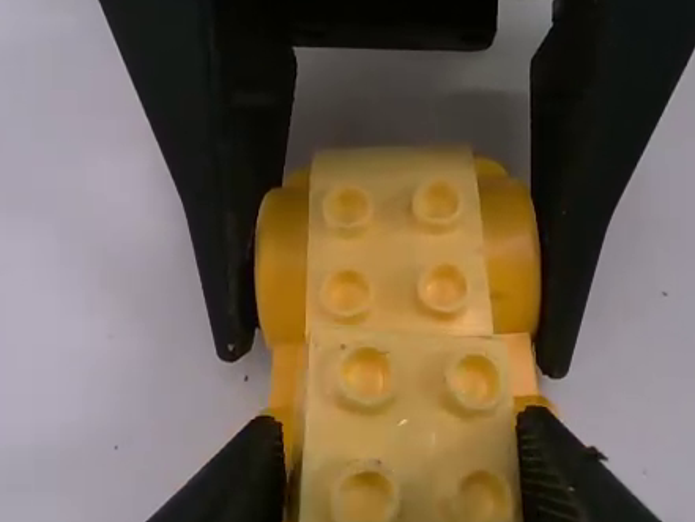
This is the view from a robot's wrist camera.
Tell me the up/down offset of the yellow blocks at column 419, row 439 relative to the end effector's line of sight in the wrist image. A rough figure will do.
3 mm up.
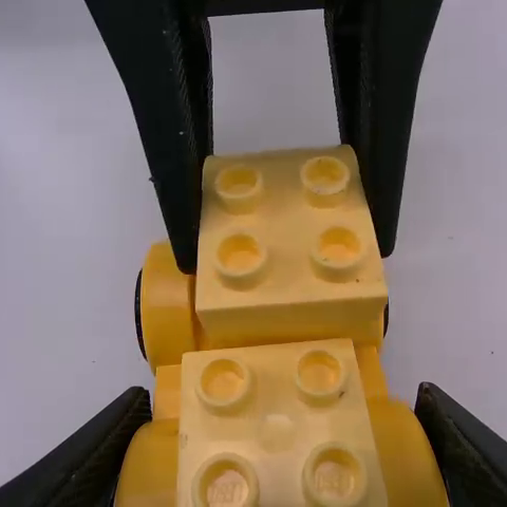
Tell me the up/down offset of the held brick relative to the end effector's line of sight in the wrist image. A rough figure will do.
41 mm up.
